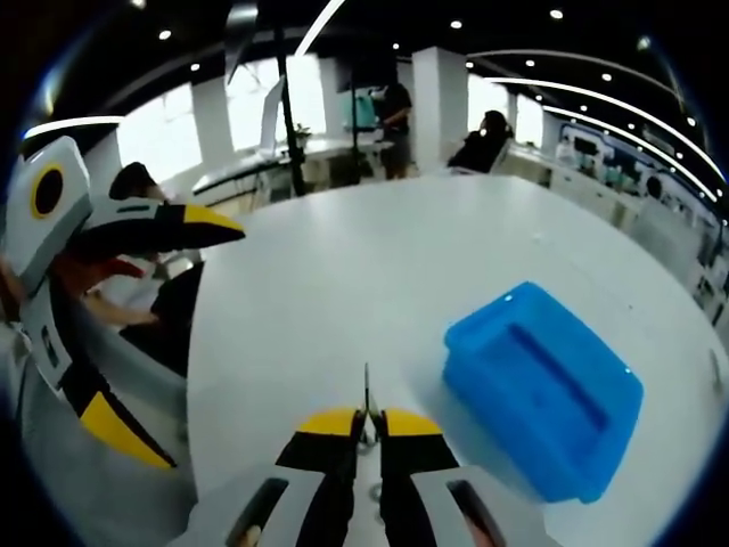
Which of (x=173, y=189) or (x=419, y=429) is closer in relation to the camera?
(x=419, y=429)

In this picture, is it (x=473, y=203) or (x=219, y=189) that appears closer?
(x=473, y=203)

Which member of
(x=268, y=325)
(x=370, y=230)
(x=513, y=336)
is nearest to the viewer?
(x=513, y=336)

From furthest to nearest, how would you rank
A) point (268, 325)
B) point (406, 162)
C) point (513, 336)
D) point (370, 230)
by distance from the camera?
point (406, 162) > point (370, 230) > point (268, 325) > point (513, 336)

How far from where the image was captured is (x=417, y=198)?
53.6cm

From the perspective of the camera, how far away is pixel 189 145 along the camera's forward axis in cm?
264.9

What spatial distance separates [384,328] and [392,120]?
2.340m

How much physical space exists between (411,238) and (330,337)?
225 mm

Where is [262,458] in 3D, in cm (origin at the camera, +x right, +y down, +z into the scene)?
(-7.9, 12.7, 13.7)

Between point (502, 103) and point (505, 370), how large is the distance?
584.7 cm

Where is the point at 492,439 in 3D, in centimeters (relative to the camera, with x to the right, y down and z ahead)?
(9.5, 11.3, 14.0)

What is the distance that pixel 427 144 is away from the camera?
341.3 centimetres

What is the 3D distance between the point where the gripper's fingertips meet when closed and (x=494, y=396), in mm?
77

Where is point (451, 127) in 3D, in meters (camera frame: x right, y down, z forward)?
(1.377, -2.676, 3.140)

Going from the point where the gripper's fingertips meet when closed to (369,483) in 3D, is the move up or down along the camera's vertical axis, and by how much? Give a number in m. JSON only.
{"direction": "down", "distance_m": 0.070}

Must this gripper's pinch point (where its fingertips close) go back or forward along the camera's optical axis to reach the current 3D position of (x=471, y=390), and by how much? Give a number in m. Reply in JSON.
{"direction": "forward", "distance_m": 0.026}

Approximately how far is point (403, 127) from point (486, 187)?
1873 millimetres

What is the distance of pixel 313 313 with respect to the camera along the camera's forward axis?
0.847 feet

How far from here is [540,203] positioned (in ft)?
1.827

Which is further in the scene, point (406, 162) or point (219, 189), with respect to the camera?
point (219, 189)

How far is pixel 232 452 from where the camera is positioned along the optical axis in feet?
0.449

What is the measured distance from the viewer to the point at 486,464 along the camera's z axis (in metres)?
0.126

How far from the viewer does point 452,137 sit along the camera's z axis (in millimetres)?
3265

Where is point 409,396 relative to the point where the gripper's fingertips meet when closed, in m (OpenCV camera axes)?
(0.030, 0.024, 0.054)

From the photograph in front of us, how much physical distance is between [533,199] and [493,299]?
55.9 cm

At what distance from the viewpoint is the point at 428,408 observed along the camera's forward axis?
0.555 feet

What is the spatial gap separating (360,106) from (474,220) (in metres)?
1.467
